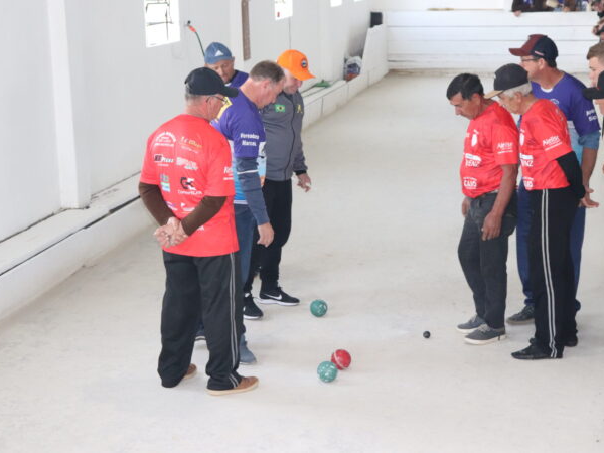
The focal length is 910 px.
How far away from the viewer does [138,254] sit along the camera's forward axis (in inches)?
261

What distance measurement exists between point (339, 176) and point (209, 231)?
504 centimetres

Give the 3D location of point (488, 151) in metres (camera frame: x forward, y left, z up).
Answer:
(4.60, -0.95, 0.38)

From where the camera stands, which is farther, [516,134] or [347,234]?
[347,234]

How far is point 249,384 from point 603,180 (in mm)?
5259

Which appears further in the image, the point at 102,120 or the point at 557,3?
the point at 557,3

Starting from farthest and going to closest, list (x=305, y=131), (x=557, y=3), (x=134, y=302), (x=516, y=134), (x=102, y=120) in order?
(x=557, y=3) > (x=305, y=131) > (x=102, y=120) > (x=134, y=302) > (x=516, y=134)

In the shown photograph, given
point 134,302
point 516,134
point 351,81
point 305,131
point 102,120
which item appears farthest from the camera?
point 351,81

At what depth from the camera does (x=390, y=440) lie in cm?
394

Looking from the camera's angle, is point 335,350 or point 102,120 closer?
point 335,350

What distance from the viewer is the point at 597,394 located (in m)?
4.33

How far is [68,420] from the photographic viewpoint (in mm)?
4133

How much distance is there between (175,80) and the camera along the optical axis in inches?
328

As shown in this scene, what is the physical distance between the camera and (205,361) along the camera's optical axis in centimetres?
478

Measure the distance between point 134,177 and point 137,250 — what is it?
1043 millimetres

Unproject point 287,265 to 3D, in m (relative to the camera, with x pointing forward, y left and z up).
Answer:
(6.38, 0.10, -0.27)

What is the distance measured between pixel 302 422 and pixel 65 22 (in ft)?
11.2

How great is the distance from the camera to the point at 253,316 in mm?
5352

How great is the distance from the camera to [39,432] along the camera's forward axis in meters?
4.03

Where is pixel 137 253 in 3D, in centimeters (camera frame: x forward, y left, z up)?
(665, 120, -20)

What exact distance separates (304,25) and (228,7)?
11.3 ft

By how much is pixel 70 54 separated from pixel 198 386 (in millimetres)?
2849

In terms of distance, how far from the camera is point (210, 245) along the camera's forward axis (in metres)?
4.09
